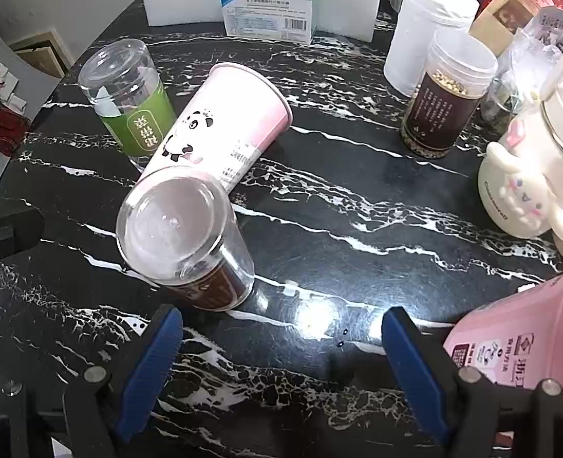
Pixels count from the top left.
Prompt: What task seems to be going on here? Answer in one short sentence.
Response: The gripper seems to be getting ready to pick up or move one of the containers on the table.

Prompt: Distance of point (164, 180) relative to the cup @ (227, 125)? Round it. Don't use digits.
Response: Nine centimetres.

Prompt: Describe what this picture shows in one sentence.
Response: A gripper with two blue-padded fingers is over a black marble-patterned table holding clear-lidded containers, a pink and white paper cup with panda drawings lying tilted, and some pink and white items at the right.

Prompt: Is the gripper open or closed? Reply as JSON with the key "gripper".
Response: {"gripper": "open"}

Prompt: Which of these two is further from the camera: the cup @ (227, 125), point (80, 236)?
Response: Point (80, 236).

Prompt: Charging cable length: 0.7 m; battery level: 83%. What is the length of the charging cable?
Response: 0.7 m

